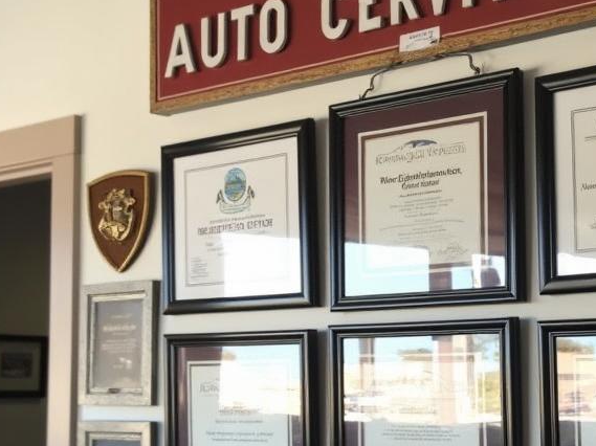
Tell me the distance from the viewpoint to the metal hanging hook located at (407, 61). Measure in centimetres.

Roughly 261.4 centimetres from the viewpoint.

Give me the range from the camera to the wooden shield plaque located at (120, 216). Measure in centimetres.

Roughly 300.4 centimetres from the viewpoint.

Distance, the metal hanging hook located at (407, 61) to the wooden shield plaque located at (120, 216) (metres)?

approx 0.711 metres

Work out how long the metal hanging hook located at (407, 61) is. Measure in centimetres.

That's around 16.9 centimetres.

